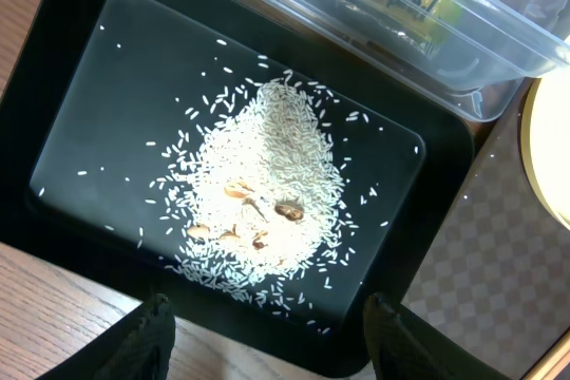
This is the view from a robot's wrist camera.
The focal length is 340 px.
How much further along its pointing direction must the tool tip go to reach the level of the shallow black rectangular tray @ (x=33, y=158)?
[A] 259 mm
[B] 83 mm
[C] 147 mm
C

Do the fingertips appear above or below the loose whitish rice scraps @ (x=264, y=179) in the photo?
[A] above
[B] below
B

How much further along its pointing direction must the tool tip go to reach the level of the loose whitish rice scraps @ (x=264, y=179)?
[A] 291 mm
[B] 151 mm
B

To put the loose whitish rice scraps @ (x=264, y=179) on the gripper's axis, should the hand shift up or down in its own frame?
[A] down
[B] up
A

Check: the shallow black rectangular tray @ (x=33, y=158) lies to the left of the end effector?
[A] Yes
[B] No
A

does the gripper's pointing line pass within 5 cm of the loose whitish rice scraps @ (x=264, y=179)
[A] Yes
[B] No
A

